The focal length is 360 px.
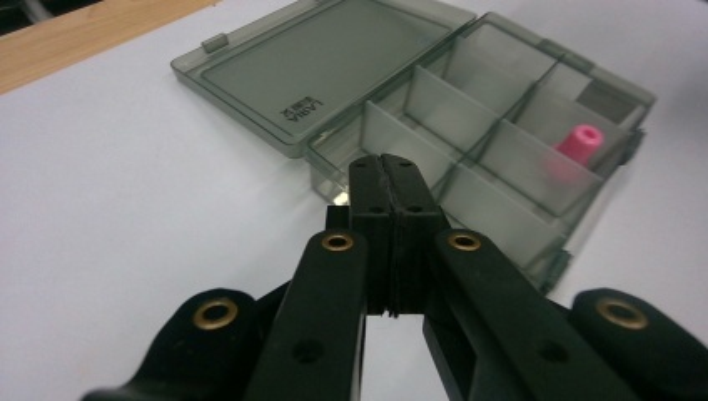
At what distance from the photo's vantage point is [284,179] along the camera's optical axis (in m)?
0.228

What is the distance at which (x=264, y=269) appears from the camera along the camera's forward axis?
0.195 metres

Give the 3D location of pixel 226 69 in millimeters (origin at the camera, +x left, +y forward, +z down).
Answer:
(97, 273, -99)

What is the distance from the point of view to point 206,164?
0.229 metres

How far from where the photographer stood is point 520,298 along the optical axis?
0.061 m

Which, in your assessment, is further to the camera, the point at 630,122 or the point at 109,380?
the point at 630,122

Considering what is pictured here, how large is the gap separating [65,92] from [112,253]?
0.452 feet

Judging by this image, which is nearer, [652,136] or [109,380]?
[109,380]

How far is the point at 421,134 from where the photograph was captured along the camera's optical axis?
25.5cm

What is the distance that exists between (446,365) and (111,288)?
0.179m

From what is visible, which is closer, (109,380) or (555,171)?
(109,380)

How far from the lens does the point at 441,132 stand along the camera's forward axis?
250mm

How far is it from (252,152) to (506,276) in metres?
0.200

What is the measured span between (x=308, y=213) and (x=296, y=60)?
14.1 centimetres

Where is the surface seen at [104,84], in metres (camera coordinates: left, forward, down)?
(0.179, 0.257, -0.083)

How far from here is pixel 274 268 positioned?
0.196m

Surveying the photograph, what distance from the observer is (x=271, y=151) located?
9.42 inches
